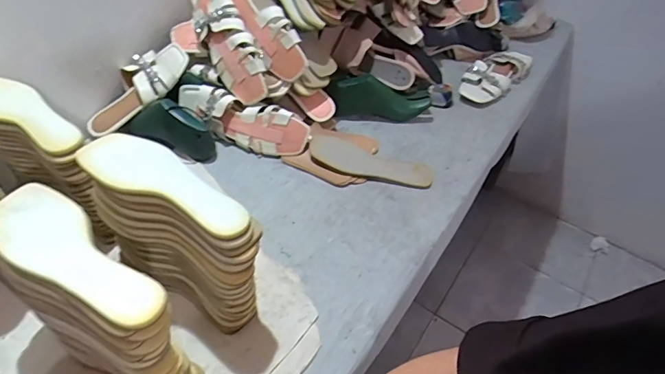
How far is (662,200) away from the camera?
152.3 cm

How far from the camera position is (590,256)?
1.57 meters

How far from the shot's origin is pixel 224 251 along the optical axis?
500 mm

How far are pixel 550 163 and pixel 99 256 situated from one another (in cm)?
142.0

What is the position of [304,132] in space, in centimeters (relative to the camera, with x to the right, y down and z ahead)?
(-5.4, -10.6, 85.3)

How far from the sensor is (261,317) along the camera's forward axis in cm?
64.1

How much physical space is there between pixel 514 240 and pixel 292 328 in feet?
4.03

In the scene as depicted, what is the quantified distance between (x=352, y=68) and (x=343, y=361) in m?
0.61

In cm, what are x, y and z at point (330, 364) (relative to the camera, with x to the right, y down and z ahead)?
(-0.2, 24.0, 59.6)

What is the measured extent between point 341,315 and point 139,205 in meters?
0.32

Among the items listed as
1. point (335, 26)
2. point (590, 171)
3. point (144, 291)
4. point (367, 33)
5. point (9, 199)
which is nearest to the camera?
point (144, 291)

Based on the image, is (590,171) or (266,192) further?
(590,171)

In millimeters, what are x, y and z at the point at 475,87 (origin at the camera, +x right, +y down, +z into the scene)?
(322, -223, 988)

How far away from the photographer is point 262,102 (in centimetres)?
88.5

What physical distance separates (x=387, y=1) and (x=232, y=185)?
0.47 m

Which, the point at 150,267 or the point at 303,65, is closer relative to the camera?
the point at 150,267

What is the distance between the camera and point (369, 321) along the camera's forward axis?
644 mm

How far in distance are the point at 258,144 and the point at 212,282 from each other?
1.197 feet

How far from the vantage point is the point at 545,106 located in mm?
1249

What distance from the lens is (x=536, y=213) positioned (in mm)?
1658

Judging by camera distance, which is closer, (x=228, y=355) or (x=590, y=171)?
(x=228, y=355)

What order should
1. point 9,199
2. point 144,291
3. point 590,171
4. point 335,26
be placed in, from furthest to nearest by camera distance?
point 590,171 > point 335,26 > point 9,199 > point 144,291

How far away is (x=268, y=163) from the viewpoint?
2.849ft
